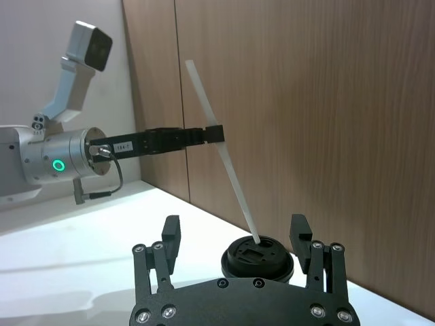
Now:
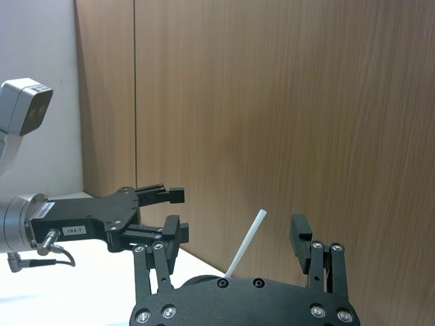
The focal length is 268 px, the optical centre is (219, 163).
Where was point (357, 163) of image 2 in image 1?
[407, 117]
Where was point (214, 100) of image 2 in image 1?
[255, 76]
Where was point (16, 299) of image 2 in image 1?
[94, 265]
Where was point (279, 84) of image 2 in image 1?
[319, 48]
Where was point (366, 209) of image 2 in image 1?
[420, 165]
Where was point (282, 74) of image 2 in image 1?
[321, 37]
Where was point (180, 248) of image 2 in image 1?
[231, 225]
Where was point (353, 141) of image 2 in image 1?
[402, 95]
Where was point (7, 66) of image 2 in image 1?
hidden
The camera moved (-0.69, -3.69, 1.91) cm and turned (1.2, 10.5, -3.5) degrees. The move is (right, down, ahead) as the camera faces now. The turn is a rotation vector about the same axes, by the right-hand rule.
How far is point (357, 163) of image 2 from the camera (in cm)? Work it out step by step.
Same point in image 1: (407, 117)
Lens distortion: small
Corrected for the turn = (407, 117) rotated by (-1.2, -10.5, 3.5) degrees = (343, 136)
Parallax in y = 136 - 163 = -27 px
Pixels from centre = 136 - 163 = -27 px
Depth = (focal length · move down - pixels from centre · move ahead) / parallax = (268 · (-3.69) - (-27) · 1.91) / (-27) = (-988.92 - (-51.57)) / (-27) = -937.35 / (-27) = 34.7 cm
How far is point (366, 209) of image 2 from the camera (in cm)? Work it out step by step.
Same point in image 1: (420, 165)
Lens distortion: small
Corrected for the turn = (420, 165) rotated by (-1.2, -10.5, 3.5) degrees = (351, 180)
Parallax in y = 180 - 209 = -29 px
Pixels from centre = 180 - 163 = 17 px
Depth = (focal length · move down - pixels from centre · move ahead) / parallax = (268 · (-3.69) - 17 · 1.91) / (-29) = (-988.92 - 32.47) / (-29) = -1021.39 / (-29) = 35.2 cm
